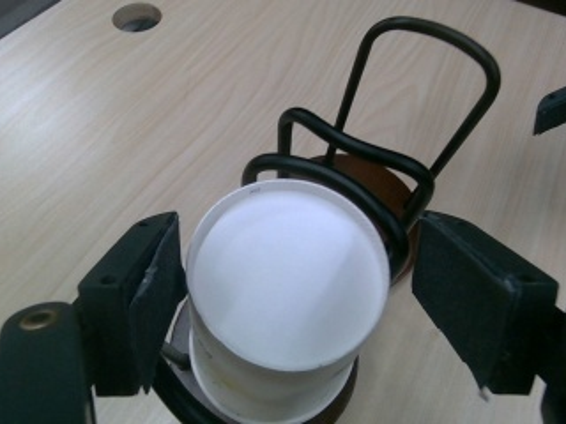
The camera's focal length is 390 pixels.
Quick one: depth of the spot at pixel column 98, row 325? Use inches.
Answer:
Around 2.6 inches.
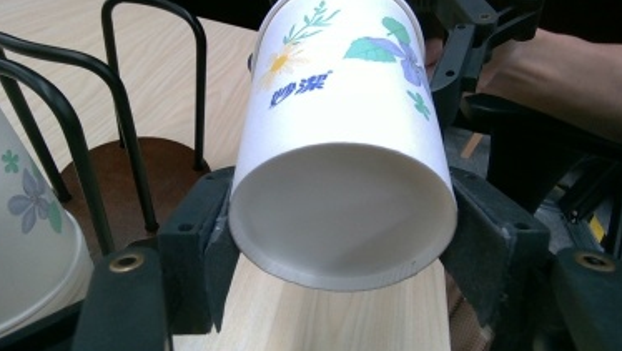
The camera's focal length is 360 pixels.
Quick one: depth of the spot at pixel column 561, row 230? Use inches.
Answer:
Around 52.0 inches.
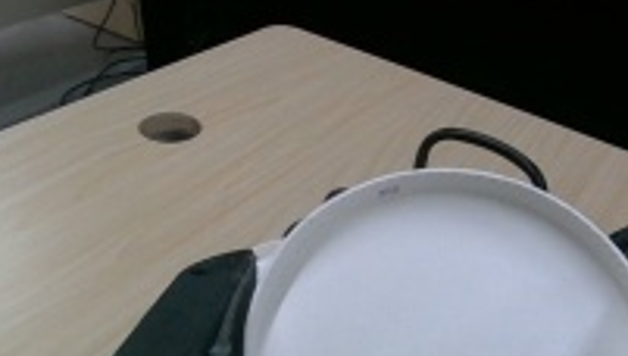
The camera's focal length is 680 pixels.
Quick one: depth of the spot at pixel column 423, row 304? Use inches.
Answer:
Around 3.3 inches.
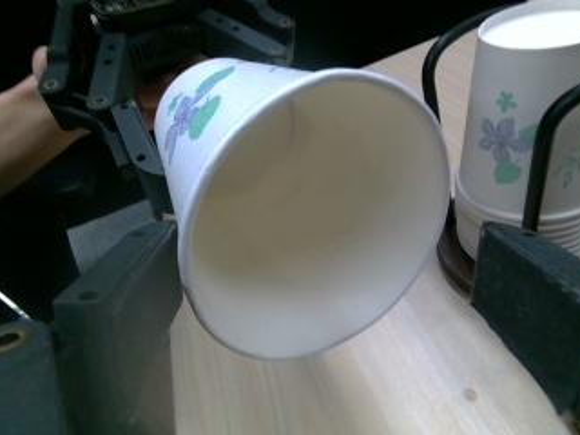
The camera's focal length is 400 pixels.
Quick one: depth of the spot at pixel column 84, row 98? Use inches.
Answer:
Around 6.1 inches.
